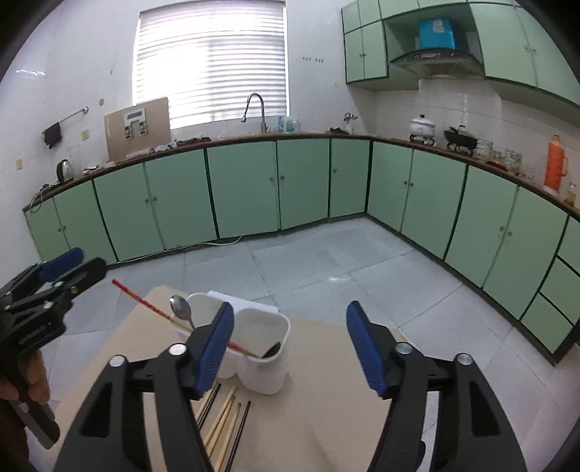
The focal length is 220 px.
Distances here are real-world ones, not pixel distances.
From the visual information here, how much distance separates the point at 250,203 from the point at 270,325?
53.87 inches

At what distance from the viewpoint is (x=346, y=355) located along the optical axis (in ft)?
1.064

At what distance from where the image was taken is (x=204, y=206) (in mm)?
1441

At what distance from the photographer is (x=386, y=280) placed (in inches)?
48.82

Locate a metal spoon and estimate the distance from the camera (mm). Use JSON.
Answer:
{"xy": [181, 310], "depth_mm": 257}

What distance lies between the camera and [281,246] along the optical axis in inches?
63.43

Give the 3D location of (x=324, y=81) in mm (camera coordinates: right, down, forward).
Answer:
(353, -1649, 1755)

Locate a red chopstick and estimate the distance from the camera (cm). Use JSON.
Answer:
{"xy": [145, 303], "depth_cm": 21.2}

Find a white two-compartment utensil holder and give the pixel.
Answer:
(266, 348)

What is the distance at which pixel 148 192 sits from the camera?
1.237 metres

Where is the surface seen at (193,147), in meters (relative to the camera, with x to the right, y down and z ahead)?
(-0.611, -0.639, 1.226)

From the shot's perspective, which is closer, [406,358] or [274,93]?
[406,358]

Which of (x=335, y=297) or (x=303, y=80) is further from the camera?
(x=303, y=80)

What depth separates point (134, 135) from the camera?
45.93 inches

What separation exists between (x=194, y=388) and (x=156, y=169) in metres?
1.502

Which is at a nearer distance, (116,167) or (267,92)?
(116,167)

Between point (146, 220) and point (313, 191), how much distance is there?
1256 mm

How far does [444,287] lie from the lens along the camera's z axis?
112.5 centimetres

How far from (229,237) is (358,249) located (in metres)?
0.962

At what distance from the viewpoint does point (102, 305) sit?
1011mm

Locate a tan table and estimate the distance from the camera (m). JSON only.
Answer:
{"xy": [326, 392], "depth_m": 0.271}
